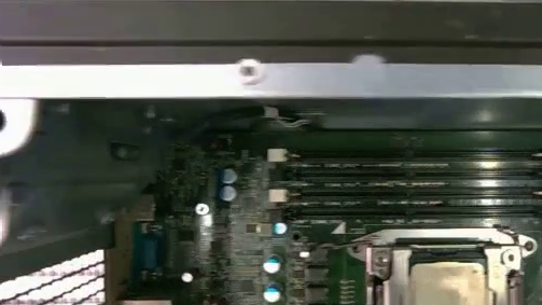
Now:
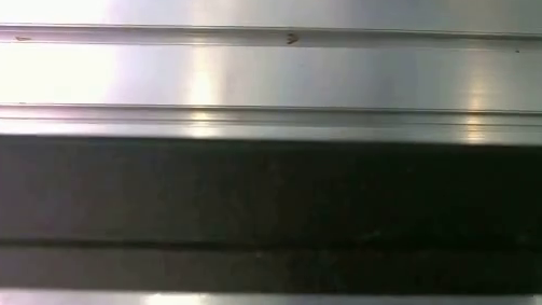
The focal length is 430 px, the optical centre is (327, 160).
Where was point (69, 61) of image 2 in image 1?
hidden
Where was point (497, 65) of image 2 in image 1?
out of view
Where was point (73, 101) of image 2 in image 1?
hidden
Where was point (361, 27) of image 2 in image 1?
out of view
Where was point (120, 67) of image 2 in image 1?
hidden
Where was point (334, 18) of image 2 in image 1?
out of view
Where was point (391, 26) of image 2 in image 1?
out of view
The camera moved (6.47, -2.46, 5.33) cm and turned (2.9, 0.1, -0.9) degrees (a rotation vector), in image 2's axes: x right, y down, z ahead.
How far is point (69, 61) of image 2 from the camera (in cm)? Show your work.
In image 1: hidden, so can't triangulate
Depth by eye ≈ 21.2 cm
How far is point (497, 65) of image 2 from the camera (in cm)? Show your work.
In image 1: out of view, so can't triangulate
Depth by eye ≈ 21.6 cm
